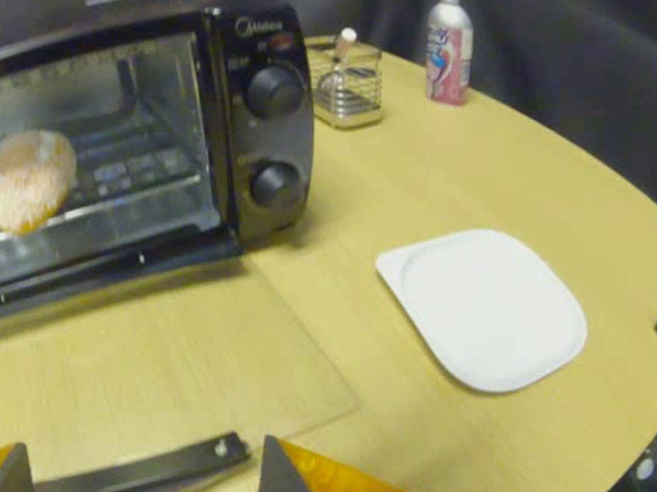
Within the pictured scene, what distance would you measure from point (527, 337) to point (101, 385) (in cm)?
28.4

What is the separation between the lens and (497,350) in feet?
0.935

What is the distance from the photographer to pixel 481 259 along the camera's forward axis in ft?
1.136

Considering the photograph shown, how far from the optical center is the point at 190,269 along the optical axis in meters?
0.294

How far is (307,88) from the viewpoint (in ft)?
0.865

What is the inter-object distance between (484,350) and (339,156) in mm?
278

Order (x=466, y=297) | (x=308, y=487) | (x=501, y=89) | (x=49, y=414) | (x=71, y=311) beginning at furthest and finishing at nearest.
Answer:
(x=501, y=89), (x=466, y=297), (x=71, y=311), (x=49, y=414), (x=308, y=487)

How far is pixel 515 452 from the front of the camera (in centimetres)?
23.7

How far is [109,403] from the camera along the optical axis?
0.740 ft

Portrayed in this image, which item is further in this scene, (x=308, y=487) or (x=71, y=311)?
(x=71, y=311)

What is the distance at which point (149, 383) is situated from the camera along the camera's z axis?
0.240 meters

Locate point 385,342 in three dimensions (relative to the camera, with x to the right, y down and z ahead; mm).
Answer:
(40, 69, 291)

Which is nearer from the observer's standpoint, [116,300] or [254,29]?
[254,29]

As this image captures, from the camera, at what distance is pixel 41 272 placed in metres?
0.249

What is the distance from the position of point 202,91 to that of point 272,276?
15.3cm

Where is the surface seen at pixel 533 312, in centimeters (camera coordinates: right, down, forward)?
(15.7, 5.0, 31.2)

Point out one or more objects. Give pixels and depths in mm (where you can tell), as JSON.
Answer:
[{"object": "bottle", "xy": [448, 46], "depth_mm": 582}, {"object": "small glass holder", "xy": [346, 87]}, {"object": "black toaster oven", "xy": [269, 123], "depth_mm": 266}, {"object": "round wooden table", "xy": [498, 452], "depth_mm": 237}]

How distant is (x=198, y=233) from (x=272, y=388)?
0.128 m
